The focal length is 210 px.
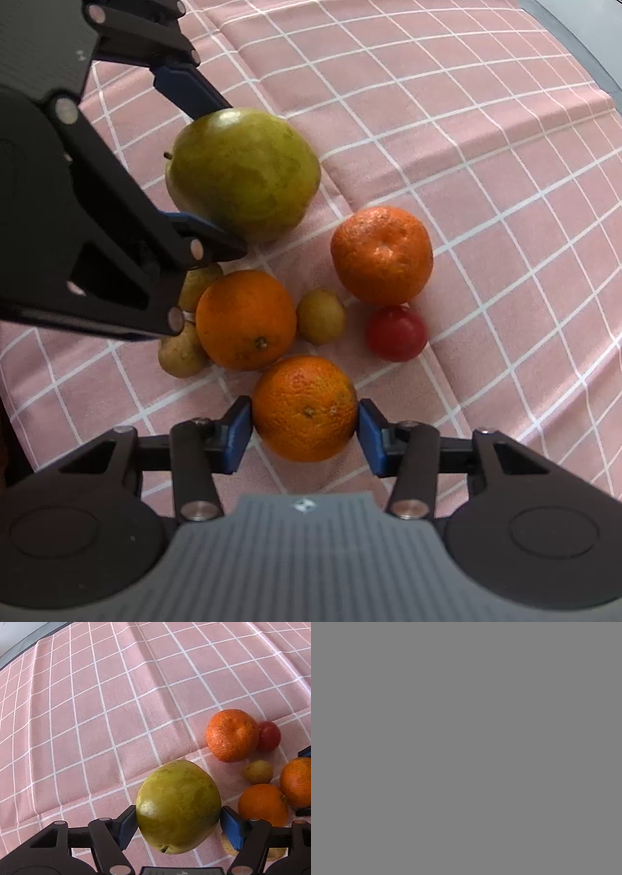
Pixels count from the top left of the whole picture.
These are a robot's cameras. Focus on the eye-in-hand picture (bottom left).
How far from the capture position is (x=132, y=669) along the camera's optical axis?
0.24 m

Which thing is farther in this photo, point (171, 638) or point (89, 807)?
point (171, 638)

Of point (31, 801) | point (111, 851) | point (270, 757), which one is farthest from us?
point (31, 801)

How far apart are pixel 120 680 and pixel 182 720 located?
0.313 ft

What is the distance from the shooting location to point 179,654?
238 millimetres

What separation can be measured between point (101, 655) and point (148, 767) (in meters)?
0.18

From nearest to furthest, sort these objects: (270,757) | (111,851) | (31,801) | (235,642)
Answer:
(111,851) → (270,757) → (31,801) → (235,642)

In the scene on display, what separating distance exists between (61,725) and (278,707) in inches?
9.75

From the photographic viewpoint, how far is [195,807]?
11.7cm

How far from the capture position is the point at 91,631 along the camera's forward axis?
0.30 m

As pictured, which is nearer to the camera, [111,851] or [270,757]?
[111,851]

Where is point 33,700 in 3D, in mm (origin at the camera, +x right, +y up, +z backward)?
(-182, 73, -264)

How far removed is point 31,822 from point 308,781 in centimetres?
27.6

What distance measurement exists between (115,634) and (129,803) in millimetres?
246

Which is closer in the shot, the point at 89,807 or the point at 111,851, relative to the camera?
the point at 111,851

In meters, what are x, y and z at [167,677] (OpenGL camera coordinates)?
(0.013, 0.080, -0.227)

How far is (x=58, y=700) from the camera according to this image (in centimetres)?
25.0

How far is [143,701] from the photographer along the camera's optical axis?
0.22 metres

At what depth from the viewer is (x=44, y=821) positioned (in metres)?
0.19

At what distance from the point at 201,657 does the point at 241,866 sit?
23.1 cm

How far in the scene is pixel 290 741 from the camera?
0.17 m

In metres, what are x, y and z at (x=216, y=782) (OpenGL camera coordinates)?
(0.054, -0.029, -0.175)

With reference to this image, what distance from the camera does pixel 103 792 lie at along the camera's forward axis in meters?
0.19
